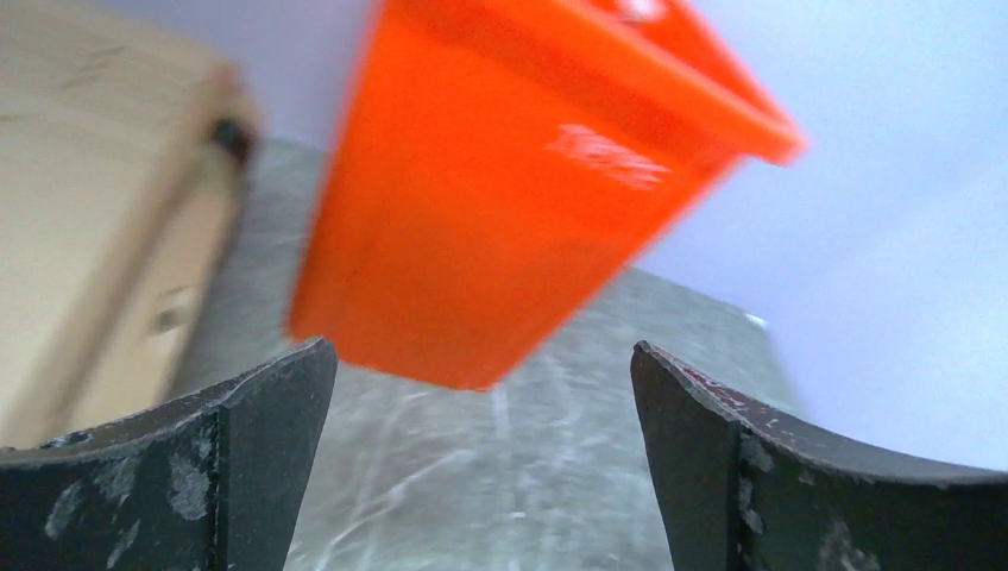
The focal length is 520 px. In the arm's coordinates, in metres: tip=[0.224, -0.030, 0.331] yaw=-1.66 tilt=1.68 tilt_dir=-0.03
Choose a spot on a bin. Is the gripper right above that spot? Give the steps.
Bin: at (554, 115)
Where the gripper would land: below the picture
Gap right in the picture: about 0.040 m
Gap up in the picture: about 0.194 m
Picture right, in the arm's axes = (cos(yaw), sin(yaw)) = (cos(-1.66), sin(-1.66)) = (-0.089, -0.996)
Picture up, in the arm's axes = (-sin(yaw), cos(yaw)) = (0.996, -0.089)
Move = gap right * picture right + gap up * picture up = 0.040 * (-0.089, -0.996) + 0.194 * (0.996, -0.089) = (0.190, -0.057) m
Target = tip + move = (0.224, -0.030) + (0.190, -0.057) = (0.414, -0.087) m
Distance to move = sqrt(0.190^2 + (-0.057)^2) = 0.198 m
Lined up (within 0.02 m)? 0.198 >= 0.02, so no
